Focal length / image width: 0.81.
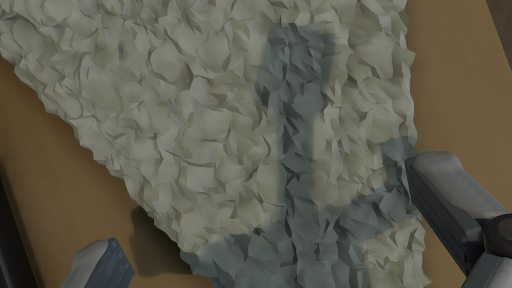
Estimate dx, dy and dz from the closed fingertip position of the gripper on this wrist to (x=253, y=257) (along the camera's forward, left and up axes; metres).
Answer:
(0.025, 0.003, -0.018)

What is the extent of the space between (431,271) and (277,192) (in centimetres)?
6.9

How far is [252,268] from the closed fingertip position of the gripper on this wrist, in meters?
0.033

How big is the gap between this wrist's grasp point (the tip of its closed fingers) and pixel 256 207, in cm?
2.6

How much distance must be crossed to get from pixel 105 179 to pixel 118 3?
7.2cm

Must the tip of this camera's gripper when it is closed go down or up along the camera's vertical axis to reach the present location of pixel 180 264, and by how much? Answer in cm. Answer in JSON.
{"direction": "down", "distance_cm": 2.7}

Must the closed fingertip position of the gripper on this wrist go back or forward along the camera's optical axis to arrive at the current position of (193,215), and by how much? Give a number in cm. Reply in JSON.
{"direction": "forward", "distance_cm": 2.5}

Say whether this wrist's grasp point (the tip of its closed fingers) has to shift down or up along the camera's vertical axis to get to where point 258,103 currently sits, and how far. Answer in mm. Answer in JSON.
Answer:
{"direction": "up", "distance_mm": 39}

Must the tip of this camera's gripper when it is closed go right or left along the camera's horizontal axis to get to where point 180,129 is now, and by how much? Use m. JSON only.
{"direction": "left", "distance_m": 0.030}

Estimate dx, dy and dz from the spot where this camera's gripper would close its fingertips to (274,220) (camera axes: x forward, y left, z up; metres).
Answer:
(0.027, -0.005, -0.005)

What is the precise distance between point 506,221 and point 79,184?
0.518ft

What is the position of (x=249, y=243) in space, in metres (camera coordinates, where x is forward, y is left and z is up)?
(0.150, 0.002, -0.036)

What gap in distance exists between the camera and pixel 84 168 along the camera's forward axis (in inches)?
7.00

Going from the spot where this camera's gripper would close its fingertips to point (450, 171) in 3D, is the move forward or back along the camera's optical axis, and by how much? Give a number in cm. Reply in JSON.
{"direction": "back", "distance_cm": 2.1}

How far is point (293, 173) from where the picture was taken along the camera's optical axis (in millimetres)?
156

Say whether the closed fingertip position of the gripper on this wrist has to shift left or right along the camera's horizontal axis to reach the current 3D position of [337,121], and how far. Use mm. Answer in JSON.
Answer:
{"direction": "right", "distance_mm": 29}

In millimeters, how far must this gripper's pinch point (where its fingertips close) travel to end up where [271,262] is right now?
33

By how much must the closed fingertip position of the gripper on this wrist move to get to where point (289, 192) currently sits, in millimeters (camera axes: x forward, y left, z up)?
(24, -11, 5)

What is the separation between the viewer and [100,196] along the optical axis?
177 millimetres

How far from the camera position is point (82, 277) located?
0.114 metres
